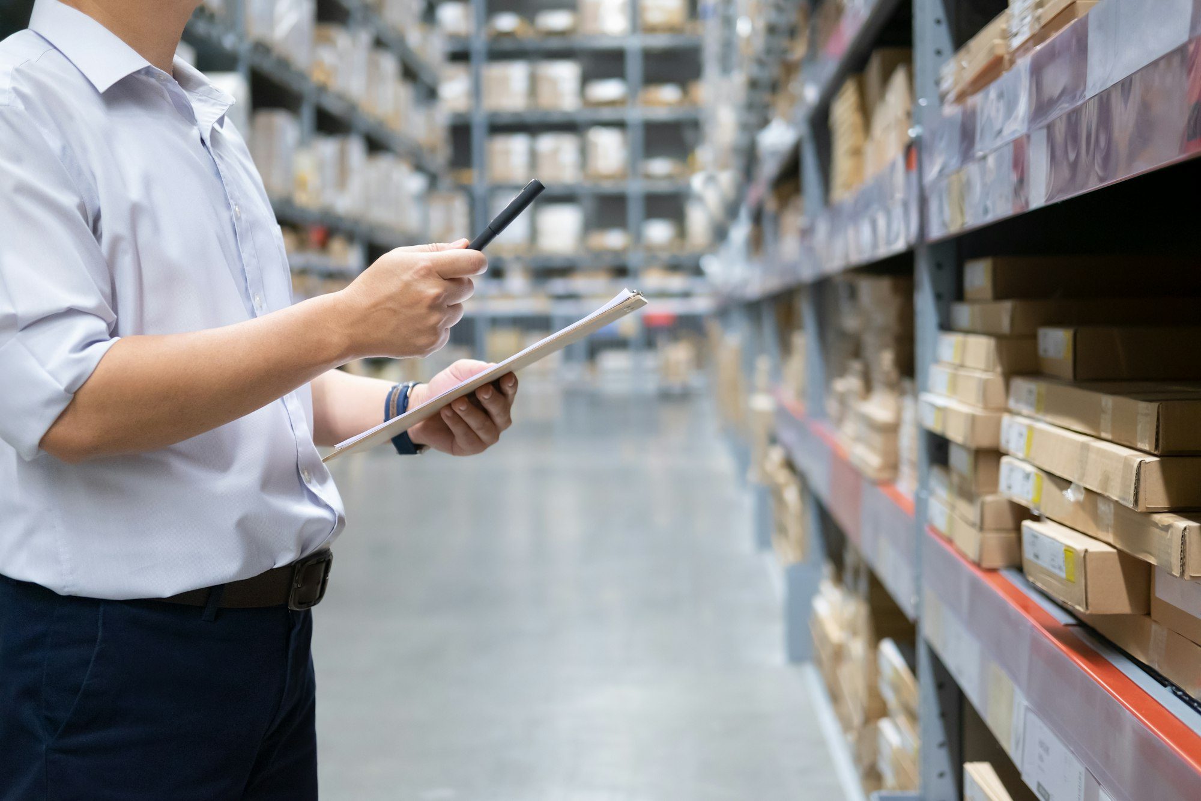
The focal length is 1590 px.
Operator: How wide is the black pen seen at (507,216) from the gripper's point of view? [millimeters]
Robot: about 14 millimeters
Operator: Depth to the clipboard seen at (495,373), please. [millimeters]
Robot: about 1403 millimeters
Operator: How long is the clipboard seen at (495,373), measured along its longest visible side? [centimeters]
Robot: about 31 centimeters
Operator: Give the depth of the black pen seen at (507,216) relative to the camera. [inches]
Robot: about 55 inches
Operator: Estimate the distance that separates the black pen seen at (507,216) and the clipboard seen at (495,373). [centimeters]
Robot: about 14 centimeters
